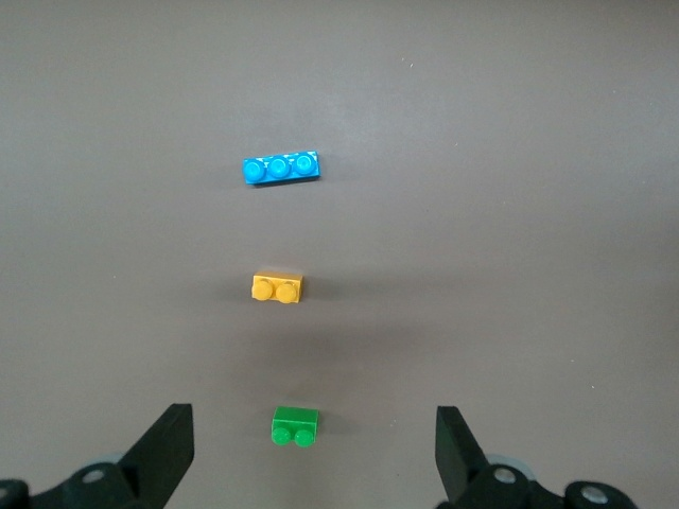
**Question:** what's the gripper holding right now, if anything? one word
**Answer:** nothing

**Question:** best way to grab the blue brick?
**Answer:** pinch across its narrow width

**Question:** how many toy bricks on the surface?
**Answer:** three

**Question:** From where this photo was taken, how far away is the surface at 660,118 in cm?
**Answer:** 55.1

